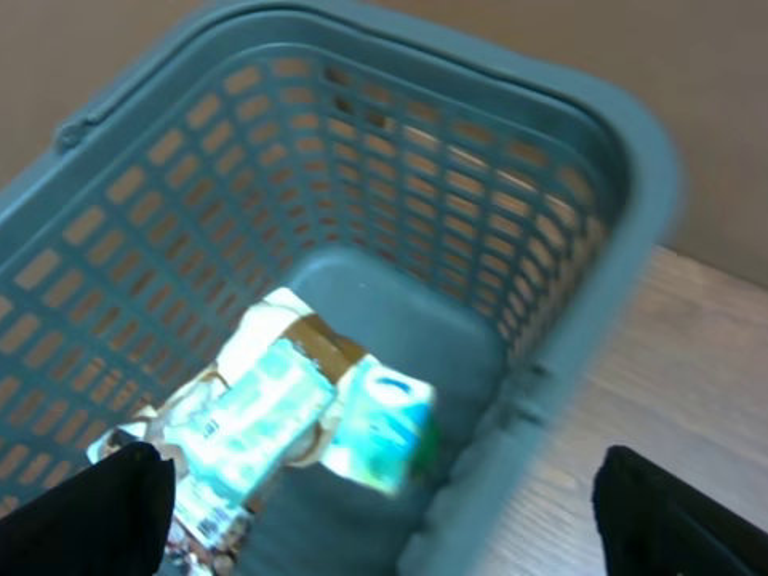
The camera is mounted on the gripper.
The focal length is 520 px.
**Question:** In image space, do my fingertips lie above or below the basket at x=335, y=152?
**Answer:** In the camera image, the fingertips are below the basket at x=335, y=152.

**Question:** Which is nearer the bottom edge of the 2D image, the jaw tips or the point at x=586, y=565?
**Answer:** The point at x=586, y=565 is nearer the bottom of the 2D image than the jaw tips.

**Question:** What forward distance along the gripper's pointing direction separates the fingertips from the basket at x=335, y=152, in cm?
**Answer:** Around 34.8 cm to go.

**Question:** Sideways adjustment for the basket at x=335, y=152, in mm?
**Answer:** 29 mm left.

